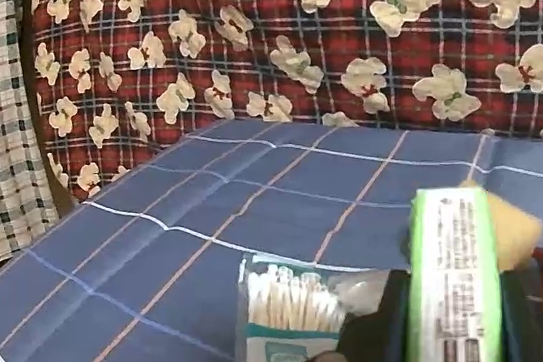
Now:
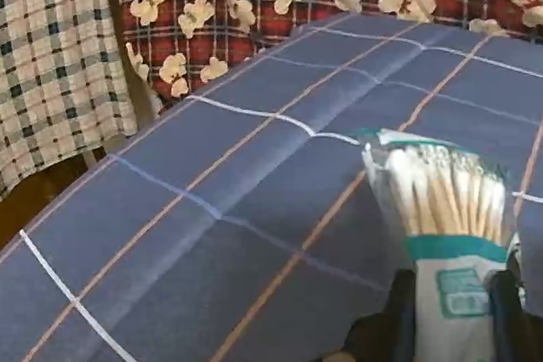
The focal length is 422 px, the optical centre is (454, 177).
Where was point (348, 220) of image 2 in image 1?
[175, 292]
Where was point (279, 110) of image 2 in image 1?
[143, 210]
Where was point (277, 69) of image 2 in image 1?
[152, 176]
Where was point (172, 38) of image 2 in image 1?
[85, 149]
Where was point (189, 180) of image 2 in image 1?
[74, 266]
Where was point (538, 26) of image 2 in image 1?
[379, 112]
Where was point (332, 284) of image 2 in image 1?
[155, 337]
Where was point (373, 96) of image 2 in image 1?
[219, 193]
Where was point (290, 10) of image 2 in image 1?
[177, 120]
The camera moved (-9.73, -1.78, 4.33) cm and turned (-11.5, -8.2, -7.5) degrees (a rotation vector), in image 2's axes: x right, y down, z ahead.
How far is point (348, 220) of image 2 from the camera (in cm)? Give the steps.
In image 1: (175, 292)
Lens distortion: too large to triangulate
Depth ≈ 21.2 cm
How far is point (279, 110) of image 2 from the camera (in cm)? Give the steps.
In image 1: (143, 210)
Lens distortion: too large to triangulate
Depth ≈ 28.9 cm
